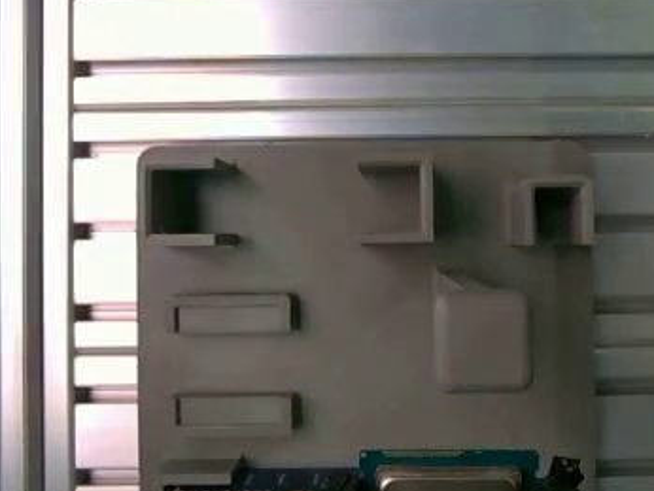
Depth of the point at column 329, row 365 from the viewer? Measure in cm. About 36.3 centimeters.
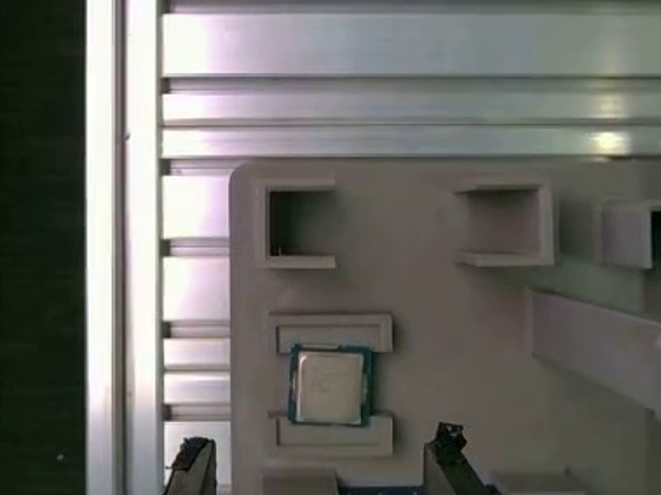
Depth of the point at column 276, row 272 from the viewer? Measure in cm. About 33.4 centimeters.
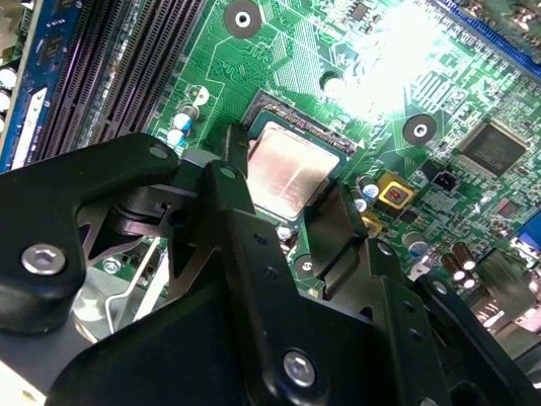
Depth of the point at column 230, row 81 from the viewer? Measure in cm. About 13.8 centimeters.
